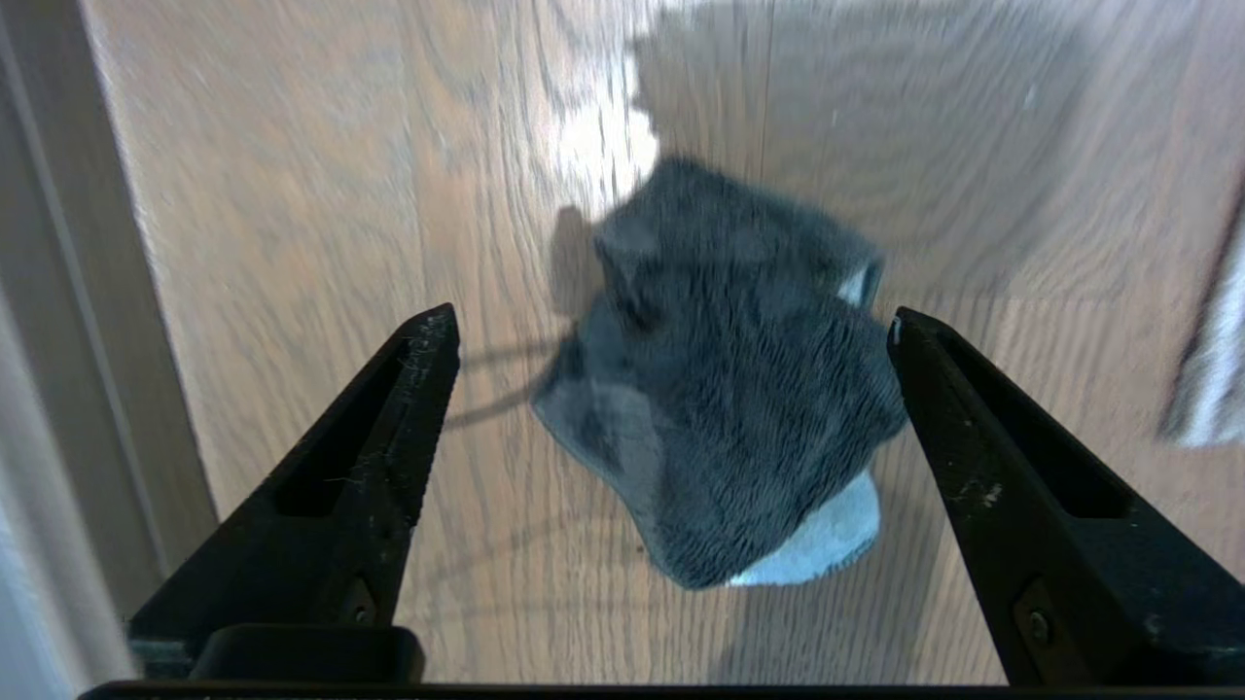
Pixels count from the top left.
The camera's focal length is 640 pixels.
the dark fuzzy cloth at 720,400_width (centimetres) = 12.0
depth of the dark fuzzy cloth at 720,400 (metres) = 0.201
